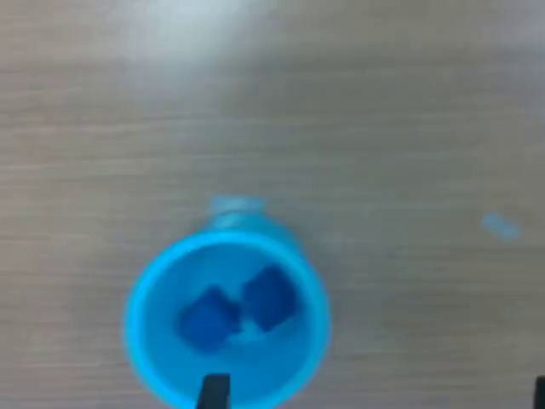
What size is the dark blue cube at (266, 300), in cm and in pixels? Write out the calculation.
Actual size ≈ 3.1 cm
Opposite edges: (249, 315), (290, 282)
Apparent size = sqrt((290 - 249)^2 + (315 - 282)^2) = 53 px
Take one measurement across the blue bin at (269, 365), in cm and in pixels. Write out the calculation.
Actual size ≈ 10.5 cm
Opposite edges: (142, 381), (310, 267)
Apparent size = sqrt((310 - 142)^2 + (381 - 267)^2) = 203 px
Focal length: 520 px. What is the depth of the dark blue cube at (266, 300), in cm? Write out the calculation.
Depth = focal length * actual size / apparent size = 520 * 3.1 / 53 = 30.4 cm
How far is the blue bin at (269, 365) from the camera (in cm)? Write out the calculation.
Depth = focal length * actual size / apparent size = 520 * 10.5 / 203 = 26.9 cm
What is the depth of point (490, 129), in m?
0.303
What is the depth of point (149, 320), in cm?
27.4
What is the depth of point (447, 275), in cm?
32.5
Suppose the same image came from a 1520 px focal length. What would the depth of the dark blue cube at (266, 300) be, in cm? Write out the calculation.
Depth = focal length * actual size / apparent size = 1520 * 3.1 / 53 = 88.9 cm
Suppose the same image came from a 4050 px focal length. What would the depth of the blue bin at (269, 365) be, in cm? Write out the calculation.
Depth = focal length * actual size / apparent size = 4050 * 10.5 / 203 = 209.5 cm
